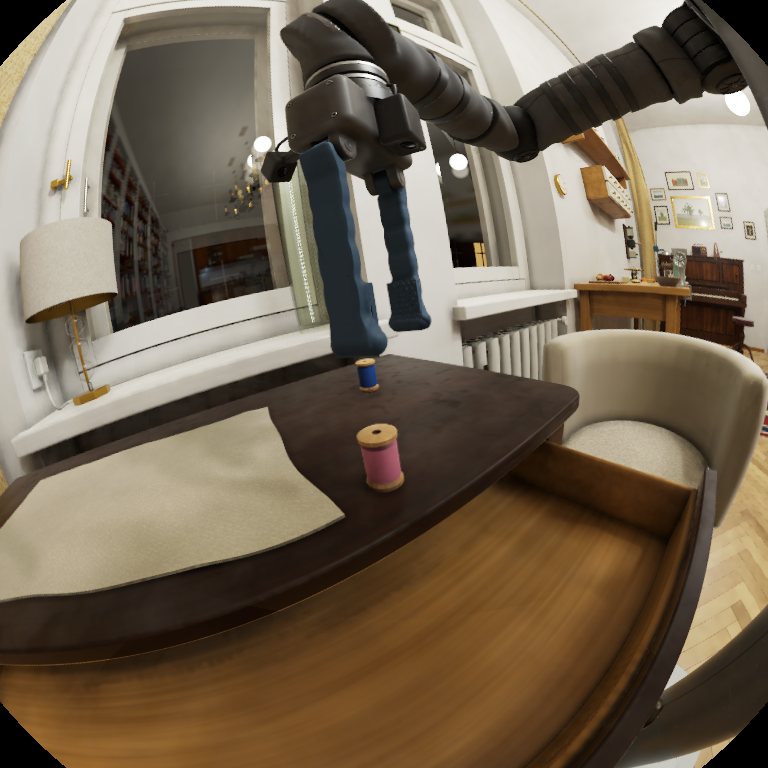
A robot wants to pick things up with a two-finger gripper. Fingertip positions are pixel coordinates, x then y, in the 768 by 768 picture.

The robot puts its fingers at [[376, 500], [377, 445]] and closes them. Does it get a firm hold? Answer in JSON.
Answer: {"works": true}

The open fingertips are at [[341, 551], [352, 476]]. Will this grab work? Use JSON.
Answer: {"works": false, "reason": "finger_hits_object"}

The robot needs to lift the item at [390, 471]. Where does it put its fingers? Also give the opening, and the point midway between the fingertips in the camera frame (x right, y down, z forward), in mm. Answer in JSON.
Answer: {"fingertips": [[349, 474], [416, 463]], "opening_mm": 49, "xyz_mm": [0, 62, 212]}

